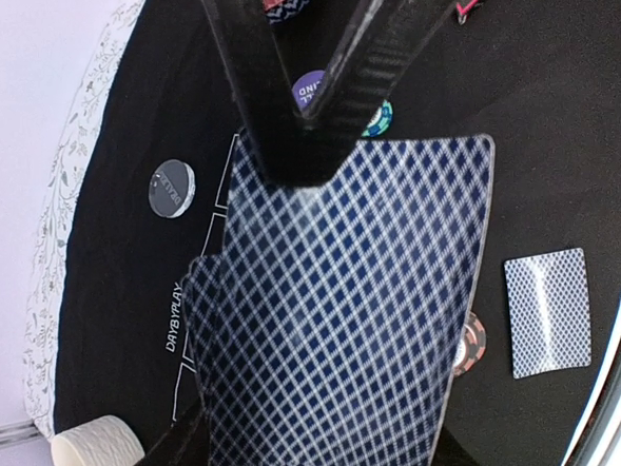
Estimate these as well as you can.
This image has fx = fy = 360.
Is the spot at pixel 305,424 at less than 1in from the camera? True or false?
False.
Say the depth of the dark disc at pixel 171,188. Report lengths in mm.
345mm.
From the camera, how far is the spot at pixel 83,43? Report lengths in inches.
17.9in.
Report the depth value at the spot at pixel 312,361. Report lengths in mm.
71mm.
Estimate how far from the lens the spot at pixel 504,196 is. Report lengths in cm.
23.3cm.
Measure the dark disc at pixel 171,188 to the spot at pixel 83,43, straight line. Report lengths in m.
0.368m.
